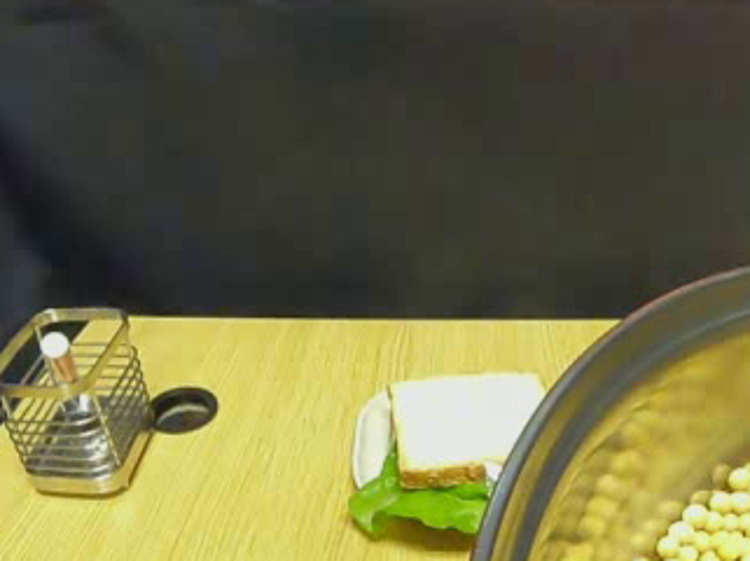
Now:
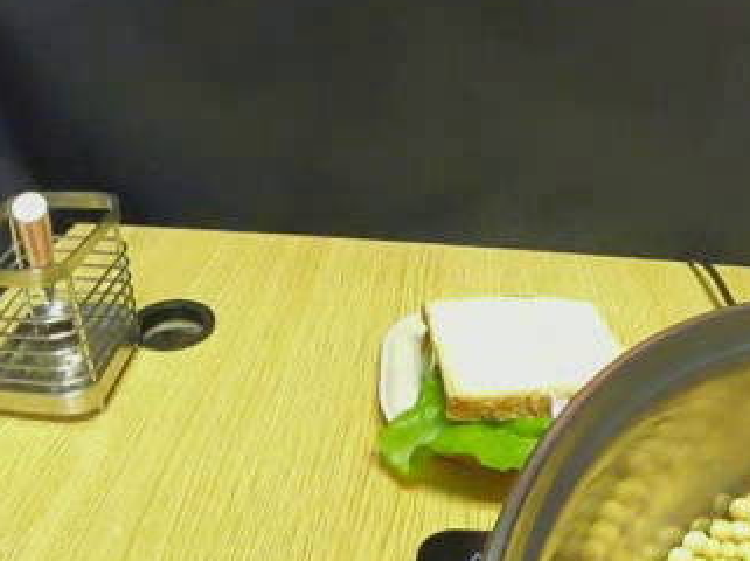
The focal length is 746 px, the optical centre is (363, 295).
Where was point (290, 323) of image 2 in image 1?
[282, 403]
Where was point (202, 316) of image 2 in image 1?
[207, 400]
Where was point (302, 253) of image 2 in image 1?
[291, 337]
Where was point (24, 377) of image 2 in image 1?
[60, 462]
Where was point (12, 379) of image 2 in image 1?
[51, 465]
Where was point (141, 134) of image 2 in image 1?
[146, 230]
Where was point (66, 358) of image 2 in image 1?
[94, 444]
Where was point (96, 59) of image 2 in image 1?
[98, 164]
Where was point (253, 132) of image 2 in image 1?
[243, 222]
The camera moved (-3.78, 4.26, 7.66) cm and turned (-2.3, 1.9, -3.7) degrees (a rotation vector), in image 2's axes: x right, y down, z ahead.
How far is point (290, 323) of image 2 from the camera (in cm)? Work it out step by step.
Same point in image 1: (282, 403)
Lens distortion: too large to triangulate
Estimated depth ~ 48.9 cm
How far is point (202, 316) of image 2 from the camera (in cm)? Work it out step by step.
Same point in image 1: (207, 400)
Lens distortion: too large to triangulate
Estimated depth ~ 48.9 cm
